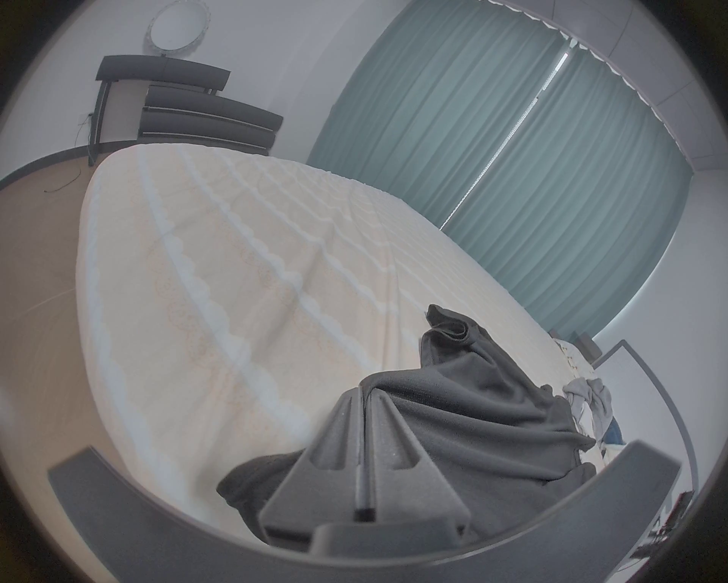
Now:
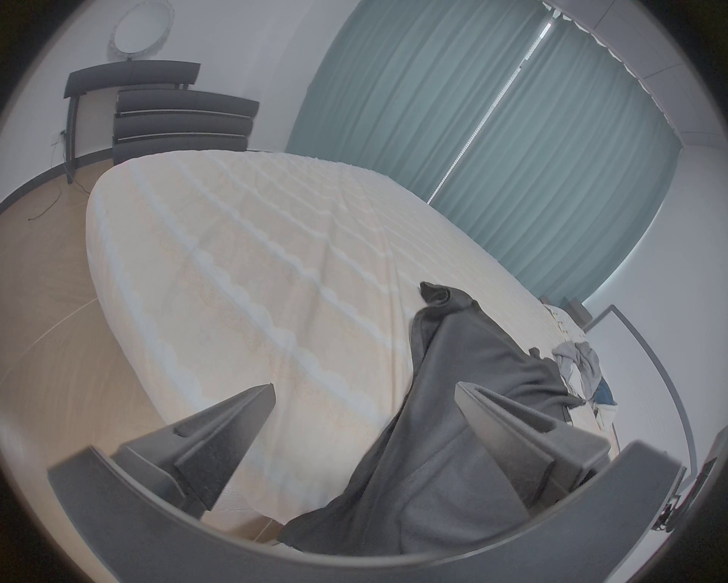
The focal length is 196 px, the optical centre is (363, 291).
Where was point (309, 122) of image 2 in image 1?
[328, 142]
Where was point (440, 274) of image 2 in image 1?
[448, 298]
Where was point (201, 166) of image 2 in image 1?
[205, 160]
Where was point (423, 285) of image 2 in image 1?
[432, 309]
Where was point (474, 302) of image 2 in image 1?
[484, 330]
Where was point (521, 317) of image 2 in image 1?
[533, 352]
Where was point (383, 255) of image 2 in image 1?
[385, 270]
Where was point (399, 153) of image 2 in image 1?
[414, 178]
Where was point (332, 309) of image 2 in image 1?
[309, 322]
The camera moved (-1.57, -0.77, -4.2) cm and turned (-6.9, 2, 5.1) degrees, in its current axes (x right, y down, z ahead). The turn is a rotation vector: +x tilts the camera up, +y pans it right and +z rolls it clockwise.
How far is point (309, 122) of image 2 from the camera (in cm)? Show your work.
Match in image 1: (328, 142)
Lens distortion: too large to triangulate
Depth ≈ 156.1 cm
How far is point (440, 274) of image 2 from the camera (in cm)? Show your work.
Match in image 1: (448, 298)
Lens distortion: small
With the camera's turn undone = (448, 298) rotated by (6.9, -2, -5.1) degrees = (440, 267)
Parallax in y = 267 - 274 = -7 px, too small to triangulate
Depth ≈ 40.5 cm
